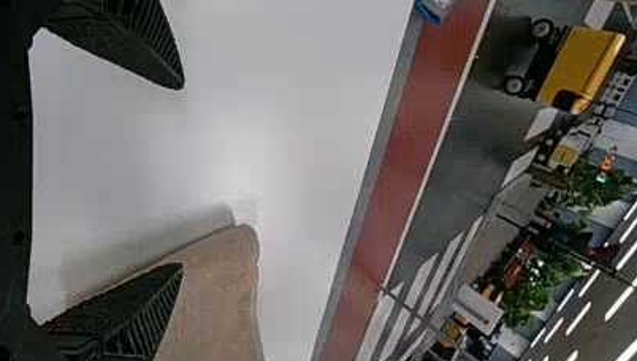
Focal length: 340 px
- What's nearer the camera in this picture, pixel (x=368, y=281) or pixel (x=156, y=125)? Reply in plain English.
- Of pixel (x=368, y=281) and pixel (x=156, y=125), nearest the camera position is pixel (x=156, y=125).
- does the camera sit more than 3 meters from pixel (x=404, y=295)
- Yes.
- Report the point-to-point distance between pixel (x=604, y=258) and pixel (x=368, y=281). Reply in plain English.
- distance from pixel (x=604, y=258) to pixel (x=368, y=281) is roughly 4.58 meters
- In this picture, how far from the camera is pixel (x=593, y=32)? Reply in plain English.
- The distance from the camera to pixel (x=593, y=32) comes out to 2.97 meters.
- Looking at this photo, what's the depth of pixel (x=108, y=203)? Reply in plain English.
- From the viewpoint of this photo, pixel (x=108, y=203) is 0.25 meters away.
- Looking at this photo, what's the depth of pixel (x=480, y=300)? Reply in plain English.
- From the lens, pixel (x=480, y=300) is about 6.62 meters away.
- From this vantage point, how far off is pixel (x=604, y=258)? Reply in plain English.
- In camera coordinates, pixel (x=604, y=258) has a depth of 5.33 meters.
